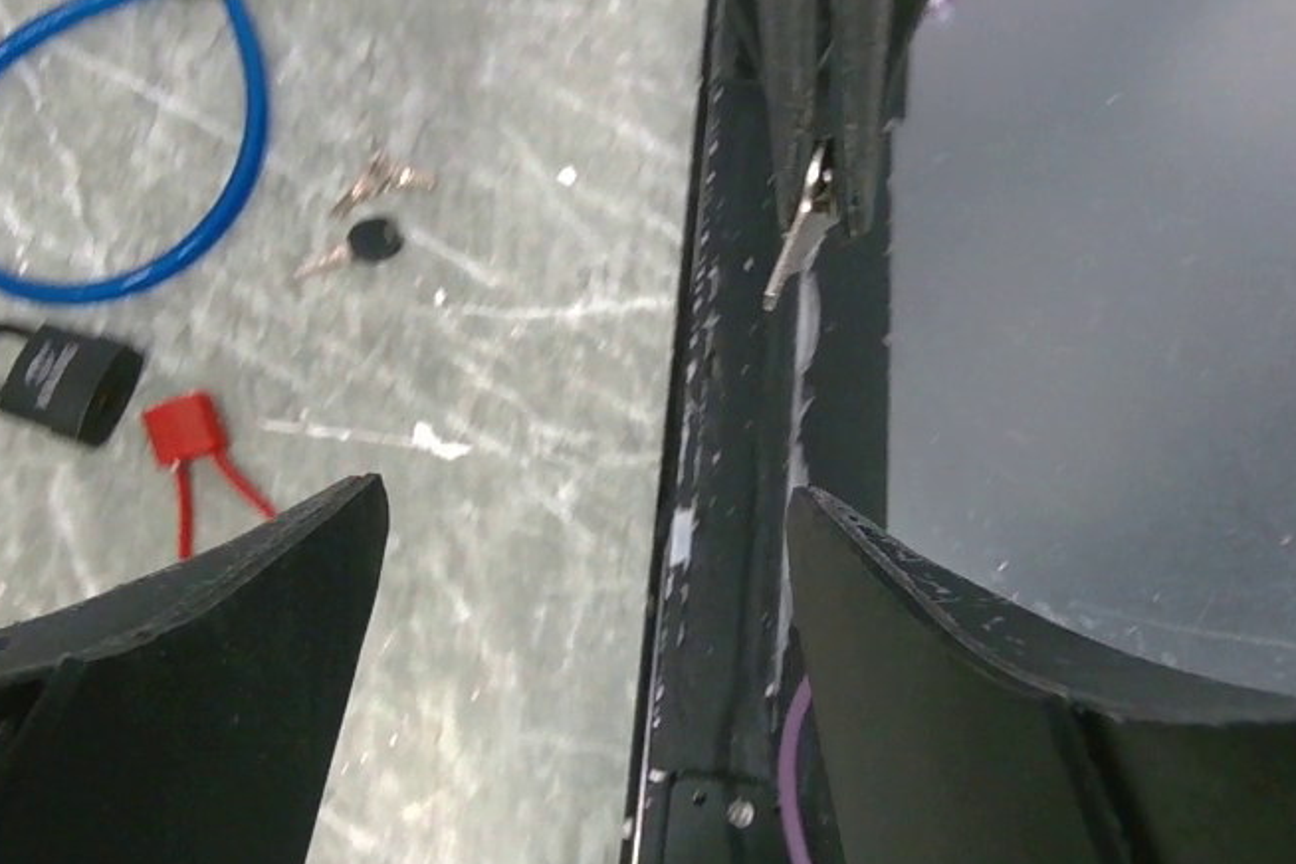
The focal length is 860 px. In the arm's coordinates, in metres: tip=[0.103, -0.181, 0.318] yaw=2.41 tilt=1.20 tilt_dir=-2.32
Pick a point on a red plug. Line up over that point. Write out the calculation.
Red plug: at (181, 421)
Spot straight below the gripper: (570, 617)
Gap right in the picture: about -0.201 m
Gap up in the picture: about 0.090 m
Picture right, in the arm's axes = (cos(yaw), sin(yaw)) = (cos(2.41), sin(2.41)) = (-0.744, 0.668)
Picture up, in the arm's axes = (-sin(yaw), cos(yaw)) = (-0.668, -0.744)
Move = gap right * picture right + gap up * picture up = -0.201 * (-0.744, 0.668) + 0.090 * (-0.668, -0.744) = (0.089, -0.201) m
New position = tip + move = (0.103, -0.181) + (0.089, -0.201) = (0.192, -0.382) m
Length of the move = sqrt(0.089^2 + (-0.201)^2) = 0.220 m
Lined up already (within 0.02 m)? 0.220 >= 0.02, so no
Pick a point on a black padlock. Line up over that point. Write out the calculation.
Black padlock: at (70, 381)
Spot straight below the gripper: (570, 617)
Gap right in the picture: about -0.255 m
Gap up in the picture: about 0.106 m
Picture right, in the arm's axes = (cos(yaw), sin(yaw)) = (cos(2.41), sin(2.41)) = (-0.744, 0.668)
Picture up, in the arm's axes = (-sin(yaw), cos(yaw)) = (-0.668, -0.744)
Move = gap right * picture right + gap up * picture up = -0.255 * (-0.744, 0.668) + 0.106 * (-0.668, -0.744) = (0.119, -0.249) m
New position = tip + move = (0.103, -0.181) + (0.119, -0.249) = (0.222, -0.430) m
Length of the move = sqrt(0.119^2 + (-0.249)^2) = 0.276 m
Lined up already (within 0.02 m)? 0.276 >= 0.02, so no
